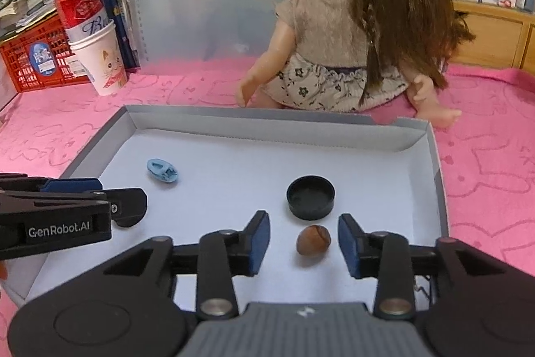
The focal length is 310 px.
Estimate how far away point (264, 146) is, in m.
0.266
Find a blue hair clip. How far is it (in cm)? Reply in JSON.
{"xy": [162, 170], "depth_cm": 23.6}
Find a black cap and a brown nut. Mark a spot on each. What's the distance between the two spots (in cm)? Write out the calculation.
Black cap: pixel (312, 196), depth: about 21.5 cm
Brown nut: pixel (314, 240), depth: about 18.1 cm
Difference in the image plane: about 2.2 cm
Depth difference = 21.5 - 18.1 = 3.4 cm
Distance = sqrt(difference in the image plane^2 + depth difference^2) = sqrt(2.2^2 + 3.4^2) = 4.0 cm
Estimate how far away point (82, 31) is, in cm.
31.0
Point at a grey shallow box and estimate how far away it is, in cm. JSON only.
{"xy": [440, 171], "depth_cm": 19.1}
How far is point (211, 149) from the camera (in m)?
0.267
